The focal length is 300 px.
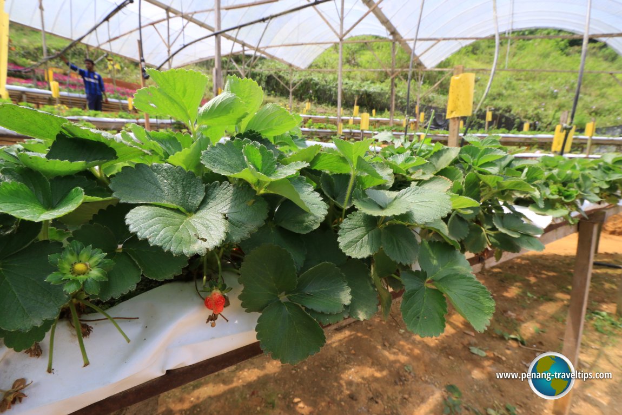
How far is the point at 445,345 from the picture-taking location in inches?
65.1

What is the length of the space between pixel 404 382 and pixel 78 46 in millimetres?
14968

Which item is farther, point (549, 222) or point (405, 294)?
point (549, 222)

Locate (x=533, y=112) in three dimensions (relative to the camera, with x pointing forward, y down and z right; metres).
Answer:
(14.03, -4.42, 10.37)

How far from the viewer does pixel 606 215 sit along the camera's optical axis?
4.17 feet

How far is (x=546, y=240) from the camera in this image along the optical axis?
1024 mm

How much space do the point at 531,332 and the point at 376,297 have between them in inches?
81.4

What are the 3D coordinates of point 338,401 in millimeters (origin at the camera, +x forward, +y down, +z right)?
(1224, 791, 111)

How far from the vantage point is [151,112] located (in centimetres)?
34

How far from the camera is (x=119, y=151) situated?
28 cm

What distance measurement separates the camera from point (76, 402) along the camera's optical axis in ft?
0.91

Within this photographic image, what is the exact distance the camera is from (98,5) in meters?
6.45

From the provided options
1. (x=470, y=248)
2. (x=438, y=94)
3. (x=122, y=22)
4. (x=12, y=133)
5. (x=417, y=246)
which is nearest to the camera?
(x=417, y=246)

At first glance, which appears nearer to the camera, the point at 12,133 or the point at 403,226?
the point at 403,226

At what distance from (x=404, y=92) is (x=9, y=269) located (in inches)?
615

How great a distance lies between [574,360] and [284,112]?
175 cm

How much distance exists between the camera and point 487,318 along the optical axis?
0.36 meters

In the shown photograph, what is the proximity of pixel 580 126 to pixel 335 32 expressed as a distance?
10496 mm

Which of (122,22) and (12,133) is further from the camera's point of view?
(122,22)

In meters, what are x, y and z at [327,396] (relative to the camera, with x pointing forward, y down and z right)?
(1.25, 0.79, 0.07)

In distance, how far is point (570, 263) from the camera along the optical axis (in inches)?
113

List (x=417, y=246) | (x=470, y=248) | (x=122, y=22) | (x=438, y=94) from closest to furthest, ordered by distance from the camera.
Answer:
(x=417, y=246) < (x=470, y=248) < (x=122, y=22) < (x=438, y=94)

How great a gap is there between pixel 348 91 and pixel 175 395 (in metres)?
14.5
